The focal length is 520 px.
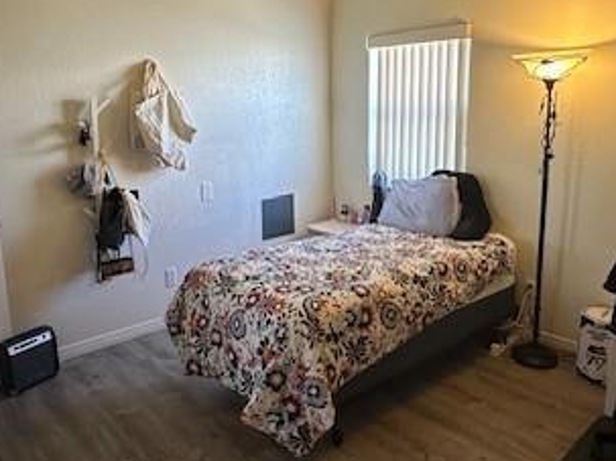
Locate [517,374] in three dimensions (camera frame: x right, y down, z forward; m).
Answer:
(1.25, 0.85, 3.11)

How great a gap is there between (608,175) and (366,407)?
1940mm

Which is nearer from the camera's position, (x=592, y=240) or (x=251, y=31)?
(x=592, y=240)

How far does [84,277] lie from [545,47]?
10.7 ft

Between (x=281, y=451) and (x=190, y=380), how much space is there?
878 millimetres

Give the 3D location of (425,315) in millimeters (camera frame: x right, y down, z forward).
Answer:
(649, 456, 2860)

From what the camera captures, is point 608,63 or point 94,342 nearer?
point 608,63

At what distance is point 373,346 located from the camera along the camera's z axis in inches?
102

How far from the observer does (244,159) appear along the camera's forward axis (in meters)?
4.07

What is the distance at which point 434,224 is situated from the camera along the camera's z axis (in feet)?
11.7

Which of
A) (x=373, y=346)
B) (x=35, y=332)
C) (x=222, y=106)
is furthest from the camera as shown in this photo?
(x=222, y=106)

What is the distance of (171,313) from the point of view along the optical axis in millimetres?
2991

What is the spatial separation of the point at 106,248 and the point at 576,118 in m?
3.04

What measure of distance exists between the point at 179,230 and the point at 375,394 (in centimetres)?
180

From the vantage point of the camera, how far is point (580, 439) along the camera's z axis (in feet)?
8.24

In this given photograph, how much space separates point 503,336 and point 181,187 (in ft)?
7.98

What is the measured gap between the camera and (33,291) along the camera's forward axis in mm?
3224

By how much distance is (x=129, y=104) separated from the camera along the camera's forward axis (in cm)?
340

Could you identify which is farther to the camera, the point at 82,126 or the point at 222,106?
the point at 222,106

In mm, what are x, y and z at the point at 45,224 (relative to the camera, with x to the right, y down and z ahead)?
(-1575, -50, 3206)

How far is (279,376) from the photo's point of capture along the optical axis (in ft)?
7.81

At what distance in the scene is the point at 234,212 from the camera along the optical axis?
4.09 metres

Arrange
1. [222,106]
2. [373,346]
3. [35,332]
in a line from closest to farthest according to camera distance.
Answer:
[373,346], [35,332], [222,106]
